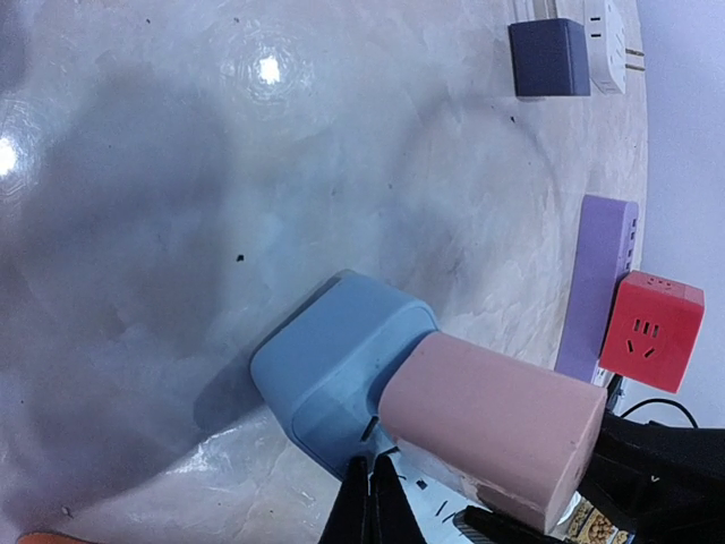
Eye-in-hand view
Between the spot at (x=399, y=212) and the spot at (x=339, y=316), the object deeper in the scene is the spot at (x=399, y=212).
The range from the camera to the spot at (x=463, y=312) is 0.159 m.
The range from the camera to the spot at (x=284, y=406) is 0.080 m.
The distance from the camera to the spot at (x=168, y=236) is 0.079 m.
Between the spot at (x=339, y=316) and the spot at (x=418, y=408), the distance is 0.029 m.
Along the camera's viewing axis, the spot at (x=460, y=465) is 0.070 m out.
In the real scene, the spot at (x=284, y=406) and the spot at (x=460, y=465) are separated by 0.038 m, point to point.
